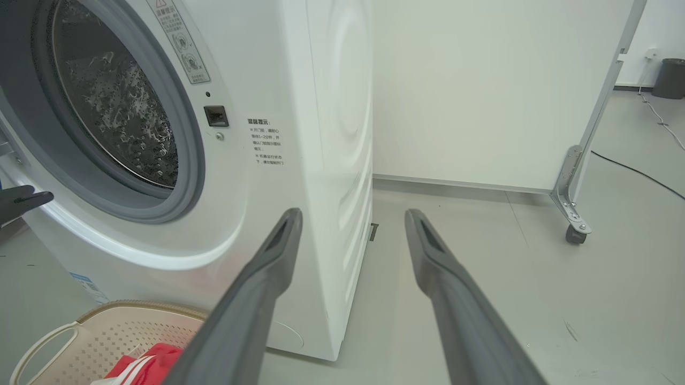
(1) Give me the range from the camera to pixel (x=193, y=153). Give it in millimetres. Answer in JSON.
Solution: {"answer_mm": 300}
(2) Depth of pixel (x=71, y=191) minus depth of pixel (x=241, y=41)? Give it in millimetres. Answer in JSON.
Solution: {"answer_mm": 199}
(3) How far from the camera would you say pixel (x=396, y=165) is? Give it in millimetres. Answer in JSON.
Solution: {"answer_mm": 895}
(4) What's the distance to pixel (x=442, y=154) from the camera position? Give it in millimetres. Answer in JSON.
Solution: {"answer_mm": 838}
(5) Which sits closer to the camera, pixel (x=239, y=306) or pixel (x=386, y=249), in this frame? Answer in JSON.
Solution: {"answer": "pixel (x=239, y=306)"}
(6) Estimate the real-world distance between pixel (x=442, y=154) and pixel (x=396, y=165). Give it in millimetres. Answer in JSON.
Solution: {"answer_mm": 150}
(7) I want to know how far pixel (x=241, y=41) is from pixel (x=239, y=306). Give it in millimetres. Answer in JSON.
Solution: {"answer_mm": 219}
